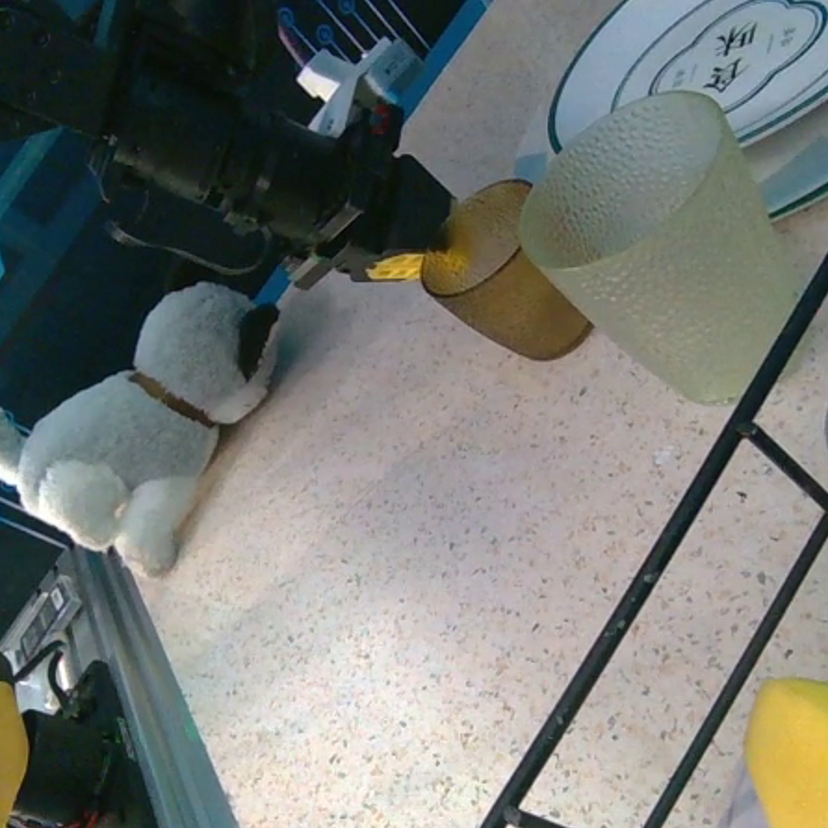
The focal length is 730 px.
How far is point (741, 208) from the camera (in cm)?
24.1
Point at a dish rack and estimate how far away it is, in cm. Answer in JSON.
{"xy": [743, 431], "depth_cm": 17.6}
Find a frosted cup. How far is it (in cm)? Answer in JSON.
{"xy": [632, 171], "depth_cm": 27.0}
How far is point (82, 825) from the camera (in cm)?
46.4
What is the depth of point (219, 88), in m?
0.340
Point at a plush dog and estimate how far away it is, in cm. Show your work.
Location: (112, 465)
Opposite edges: (53, 523), (181, 291)
Size in pixels = √((181 − 53)² + (523 − 291)²) = 265 px
Real size ≈ 20.5 cm
Distance from the camera = focal length × real size ÷ size in pixels = 730 × 20.5 ÷ 265 = 56.5 cm
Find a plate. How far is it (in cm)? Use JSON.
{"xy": [771, 56], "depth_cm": 36.3}
